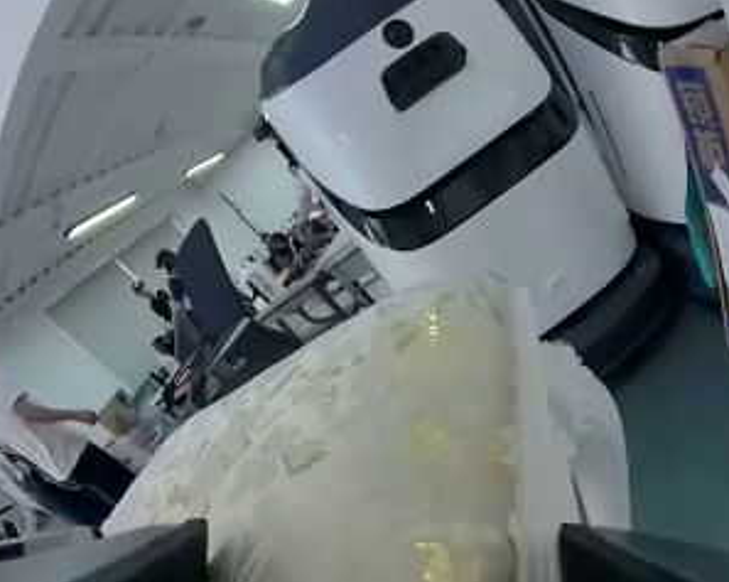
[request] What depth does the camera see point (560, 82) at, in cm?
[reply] 87.5 centimetres
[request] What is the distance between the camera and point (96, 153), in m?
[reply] 3.547 metres
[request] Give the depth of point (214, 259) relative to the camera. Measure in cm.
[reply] 124.3 centimetres
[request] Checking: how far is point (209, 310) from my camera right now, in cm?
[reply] 138.6 centimetres
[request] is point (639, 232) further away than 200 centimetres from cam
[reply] no
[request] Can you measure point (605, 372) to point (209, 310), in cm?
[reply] 133.1 centimetres
